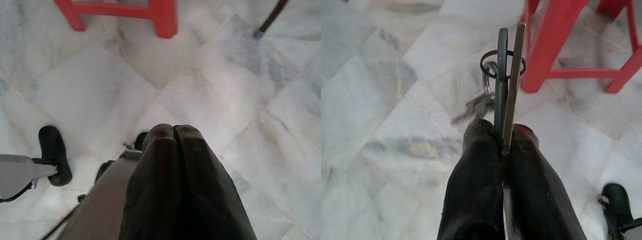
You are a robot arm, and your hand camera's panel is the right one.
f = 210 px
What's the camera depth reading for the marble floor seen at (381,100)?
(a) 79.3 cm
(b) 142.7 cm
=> (a) 79.3 cm
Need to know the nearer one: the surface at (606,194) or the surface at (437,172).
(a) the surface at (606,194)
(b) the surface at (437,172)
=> (a) the surface at (606,194)
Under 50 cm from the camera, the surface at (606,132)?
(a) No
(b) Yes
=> (a) No
